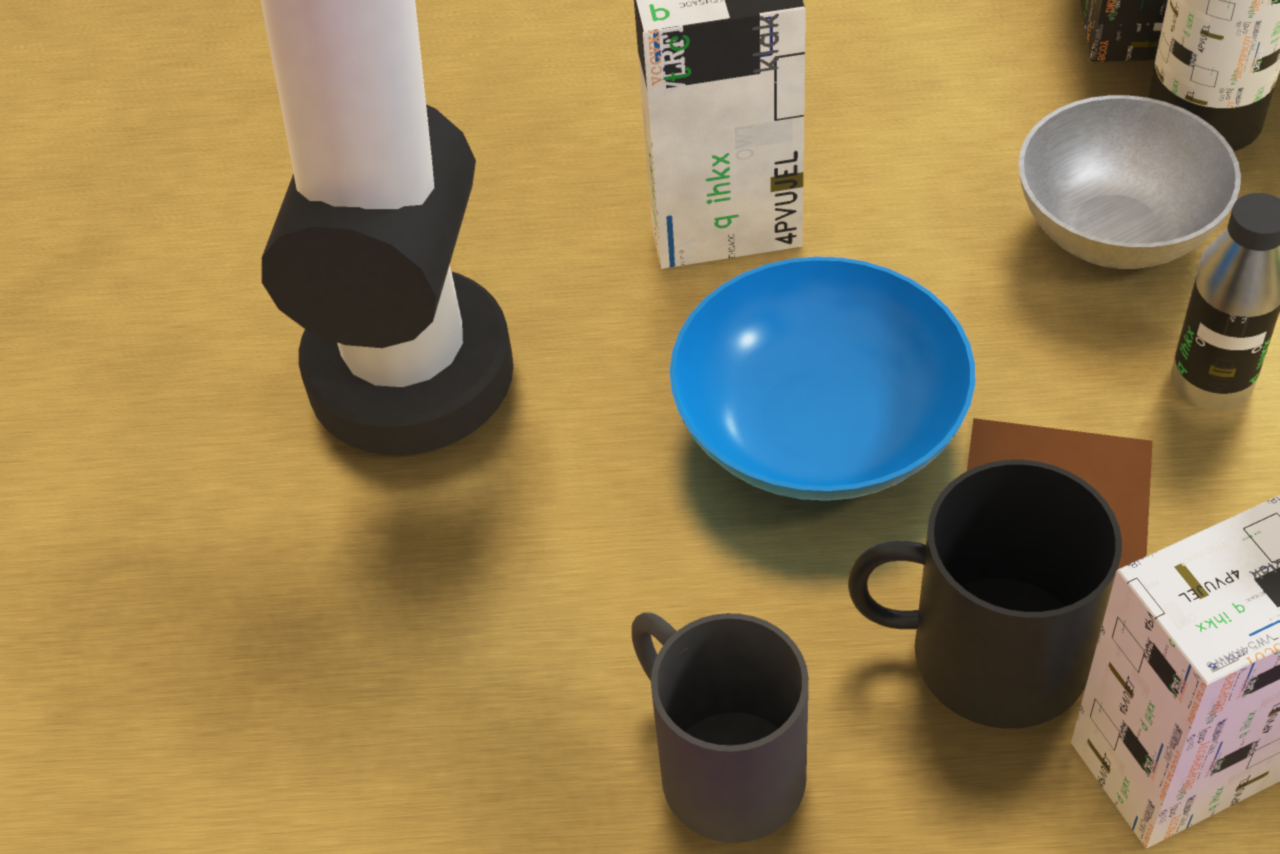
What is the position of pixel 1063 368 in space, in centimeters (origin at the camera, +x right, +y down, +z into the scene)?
(25.0, -3.5, 106.0)

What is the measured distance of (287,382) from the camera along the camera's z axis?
1.091 metres

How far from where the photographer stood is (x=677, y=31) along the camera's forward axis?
38.72 inches

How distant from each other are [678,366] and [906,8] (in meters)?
0.394

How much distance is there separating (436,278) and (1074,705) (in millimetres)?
399

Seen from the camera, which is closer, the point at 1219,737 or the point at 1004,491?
the point at 1219,737

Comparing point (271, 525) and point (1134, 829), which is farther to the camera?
point (271, 525)

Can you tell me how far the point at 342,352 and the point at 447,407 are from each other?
2.85 inches

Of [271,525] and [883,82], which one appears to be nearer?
[271,525]

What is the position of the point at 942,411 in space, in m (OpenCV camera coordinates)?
(0.172, -0.009, 1.020)

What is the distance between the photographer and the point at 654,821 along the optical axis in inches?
35.38

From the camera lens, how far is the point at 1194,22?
3.586 ft

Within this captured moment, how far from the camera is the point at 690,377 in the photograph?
1.038 m

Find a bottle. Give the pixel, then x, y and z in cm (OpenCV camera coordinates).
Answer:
[1232, 308], at (31.9, -6.4, 96.9)

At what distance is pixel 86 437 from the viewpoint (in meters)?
1.075

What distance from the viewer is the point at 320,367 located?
41.37 inches

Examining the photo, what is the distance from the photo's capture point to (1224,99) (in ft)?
3.689

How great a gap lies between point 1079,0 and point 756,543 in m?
0.513
